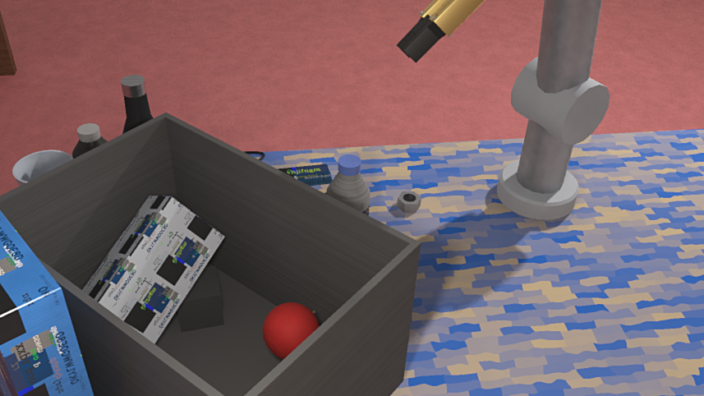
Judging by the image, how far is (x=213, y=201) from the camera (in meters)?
0.908

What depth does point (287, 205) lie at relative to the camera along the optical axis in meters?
0.813

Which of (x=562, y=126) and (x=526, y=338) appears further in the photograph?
(x=562, y=126)

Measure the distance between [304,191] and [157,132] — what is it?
226 millimetres

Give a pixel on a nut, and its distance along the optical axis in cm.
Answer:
(408, 201), 112.1 cm

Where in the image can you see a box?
(154,264)

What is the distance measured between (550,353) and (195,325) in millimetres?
446

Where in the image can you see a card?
(310, 174)

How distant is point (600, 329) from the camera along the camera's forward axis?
0.926m

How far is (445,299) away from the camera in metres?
0.958

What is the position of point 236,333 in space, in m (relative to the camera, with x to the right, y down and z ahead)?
(-0.144, 0.169, 0.896)

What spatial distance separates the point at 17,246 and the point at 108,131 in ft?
6.331

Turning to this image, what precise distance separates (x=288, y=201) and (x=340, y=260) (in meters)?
0.089

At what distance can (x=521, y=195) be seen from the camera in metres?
1.088

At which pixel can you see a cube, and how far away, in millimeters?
[202, 303], 873 millimeters

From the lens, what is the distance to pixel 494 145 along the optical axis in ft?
4.132

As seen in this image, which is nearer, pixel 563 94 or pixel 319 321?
pixel 319 321

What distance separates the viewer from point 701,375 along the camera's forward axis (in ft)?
2.861

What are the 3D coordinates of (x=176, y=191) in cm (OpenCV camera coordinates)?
(-23.4, -0.8, 95.4)

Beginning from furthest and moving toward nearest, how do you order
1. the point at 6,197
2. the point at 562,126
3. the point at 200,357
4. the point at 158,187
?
1. the point at 562,126
2. the point at 158,187
3. the point at 200,357
4. the point at 6,197

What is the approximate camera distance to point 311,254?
2.718 feet
